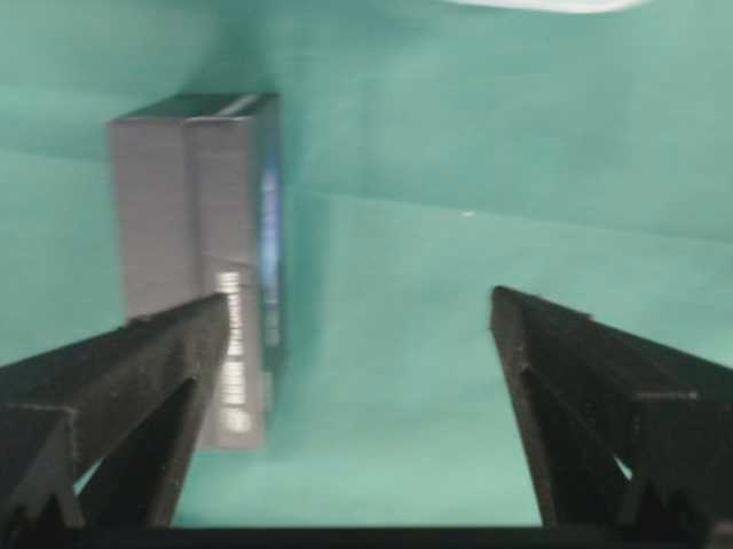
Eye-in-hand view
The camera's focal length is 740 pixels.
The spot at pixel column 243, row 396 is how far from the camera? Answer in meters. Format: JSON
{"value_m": 0.315}
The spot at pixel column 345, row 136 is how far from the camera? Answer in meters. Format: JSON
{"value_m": 0.358}
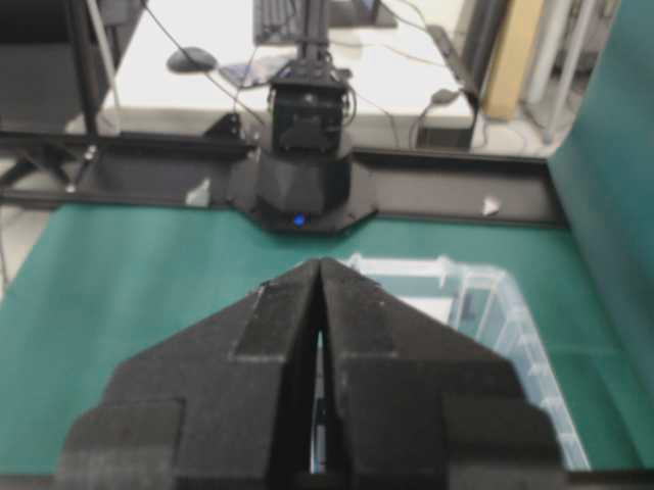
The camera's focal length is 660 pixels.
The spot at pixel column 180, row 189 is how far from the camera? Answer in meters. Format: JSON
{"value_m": 0.884}
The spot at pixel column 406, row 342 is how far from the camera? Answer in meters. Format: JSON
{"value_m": 0.097}
